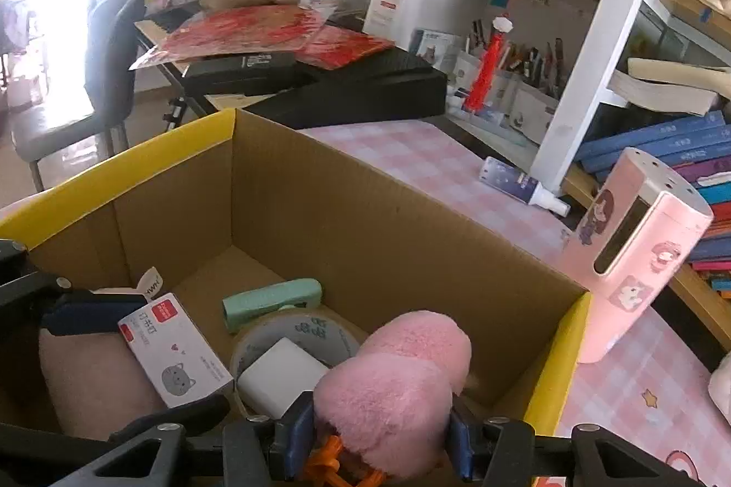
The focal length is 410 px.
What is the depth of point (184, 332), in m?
0.16
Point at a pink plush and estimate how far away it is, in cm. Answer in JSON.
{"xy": [419, 334], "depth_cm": 14.8}
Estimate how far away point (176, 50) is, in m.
0.57
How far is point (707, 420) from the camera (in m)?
0.30
